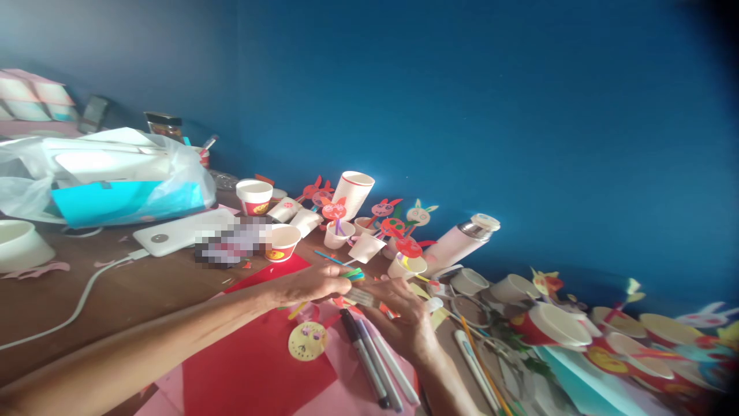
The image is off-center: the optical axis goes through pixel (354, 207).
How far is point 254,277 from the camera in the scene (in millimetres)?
330

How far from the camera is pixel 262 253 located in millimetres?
379

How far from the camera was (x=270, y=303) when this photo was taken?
20.0 cm

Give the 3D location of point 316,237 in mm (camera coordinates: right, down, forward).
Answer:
(-96, 99, 457)

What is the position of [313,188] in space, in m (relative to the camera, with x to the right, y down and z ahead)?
(-0.109, -0.068, 0.483)

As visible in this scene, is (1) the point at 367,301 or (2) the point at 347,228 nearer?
(1) the point at 367,301

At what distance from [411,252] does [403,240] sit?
0.120 ft

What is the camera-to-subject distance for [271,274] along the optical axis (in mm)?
349

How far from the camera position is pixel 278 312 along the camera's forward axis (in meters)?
0.29

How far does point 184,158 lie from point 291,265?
34.8 centimetres

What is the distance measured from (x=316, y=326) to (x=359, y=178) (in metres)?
0.36

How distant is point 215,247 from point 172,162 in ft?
0.77

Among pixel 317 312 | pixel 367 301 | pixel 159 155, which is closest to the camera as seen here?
pixel 367 301

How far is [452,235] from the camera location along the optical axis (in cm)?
36.7

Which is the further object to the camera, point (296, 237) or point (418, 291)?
point (418, 291)

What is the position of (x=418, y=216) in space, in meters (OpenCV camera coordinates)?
(0.152, 0.026, 0.426)

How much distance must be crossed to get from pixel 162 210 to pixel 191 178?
9.7 cm

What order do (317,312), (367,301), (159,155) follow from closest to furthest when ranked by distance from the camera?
(367,301)
(317,312)
(159,155)

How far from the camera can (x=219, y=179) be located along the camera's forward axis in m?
0.50

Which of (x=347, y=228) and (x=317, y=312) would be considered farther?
(x=347, y=228)

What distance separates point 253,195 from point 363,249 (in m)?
0.30

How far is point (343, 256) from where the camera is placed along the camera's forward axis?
43.1 cm

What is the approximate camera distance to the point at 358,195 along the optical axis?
0.40 meters
